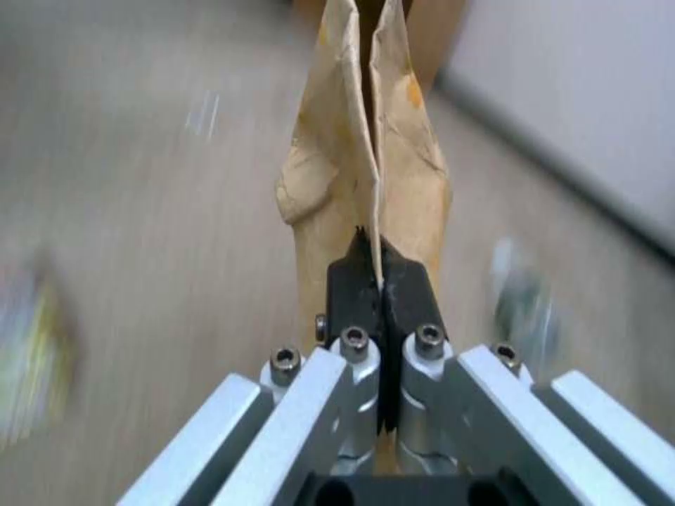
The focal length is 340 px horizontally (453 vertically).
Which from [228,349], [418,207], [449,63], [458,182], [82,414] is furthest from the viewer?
[449,63]

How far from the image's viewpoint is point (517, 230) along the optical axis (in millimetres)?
641

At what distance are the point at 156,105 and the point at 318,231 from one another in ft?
1.207

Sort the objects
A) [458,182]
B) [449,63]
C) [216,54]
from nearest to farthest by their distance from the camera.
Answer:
[216,54] < [458,182] < [449,63]

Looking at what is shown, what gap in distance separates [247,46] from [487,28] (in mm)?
857

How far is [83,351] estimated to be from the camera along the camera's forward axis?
22.7cm

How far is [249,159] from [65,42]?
0.831 feet

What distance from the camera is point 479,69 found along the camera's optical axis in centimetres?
115.2

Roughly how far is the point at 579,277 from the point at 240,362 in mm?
637

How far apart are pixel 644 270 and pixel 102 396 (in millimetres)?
1059

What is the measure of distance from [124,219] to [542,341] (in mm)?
460

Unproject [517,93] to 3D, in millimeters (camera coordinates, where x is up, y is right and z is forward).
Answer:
(395, 586, 1101)

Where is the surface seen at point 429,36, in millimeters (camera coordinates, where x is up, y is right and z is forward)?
(479, 270, 992)

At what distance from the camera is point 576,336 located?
0.499 metres

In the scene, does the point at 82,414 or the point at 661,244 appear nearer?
the point at 82,414

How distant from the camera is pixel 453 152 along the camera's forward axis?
0.755 m

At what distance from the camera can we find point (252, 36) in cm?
67.6

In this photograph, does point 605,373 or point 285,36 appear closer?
point 605,373

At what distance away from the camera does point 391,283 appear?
11.2cm

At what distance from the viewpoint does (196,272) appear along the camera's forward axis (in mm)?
300

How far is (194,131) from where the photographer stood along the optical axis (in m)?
0.420

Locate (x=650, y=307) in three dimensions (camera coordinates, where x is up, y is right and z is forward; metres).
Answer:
(-0.079, 0.628, 0.678)

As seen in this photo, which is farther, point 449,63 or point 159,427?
point 449,63
